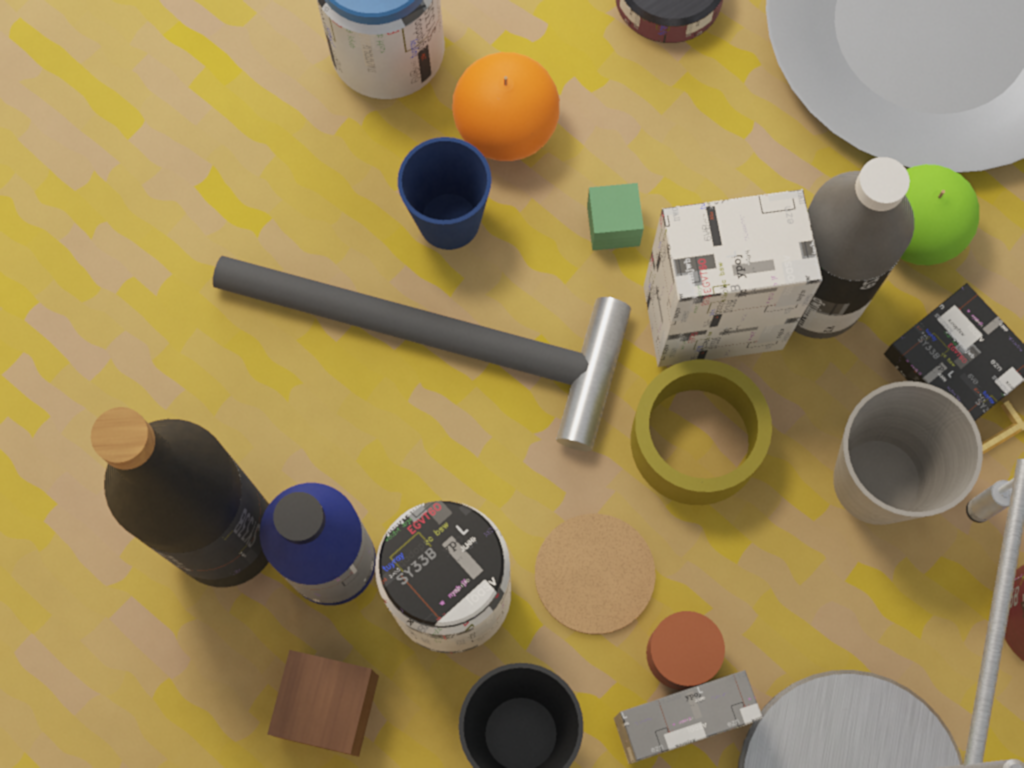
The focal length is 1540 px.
The cylinder near 685,650 sits 103 centimetres from the camera.
Out of the box near 687,717 and the surface at 878,104, the one further from the camera is the surface at 878,104.
distance from the box near 687,717 to the block near 615,216 is roughly 36 centimetres
The vector from the surface at 531,751 to the cylinder near 685,650 has a length of 13 centimetres.
